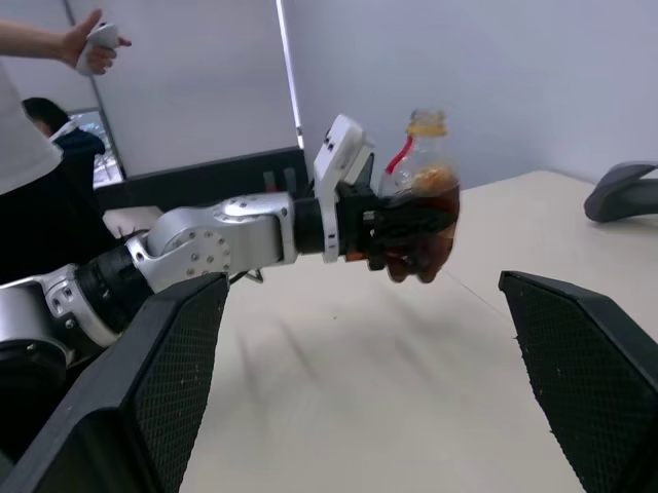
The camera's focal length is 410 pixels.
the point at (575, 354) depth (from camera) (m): 0.074
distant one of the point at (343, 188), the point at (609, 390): point at (343, 188)
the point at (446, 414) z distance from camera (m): 0.325
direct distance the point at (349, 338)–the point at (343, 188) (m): 0.182
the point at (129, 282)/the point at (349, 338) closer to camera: point at (129, 282)
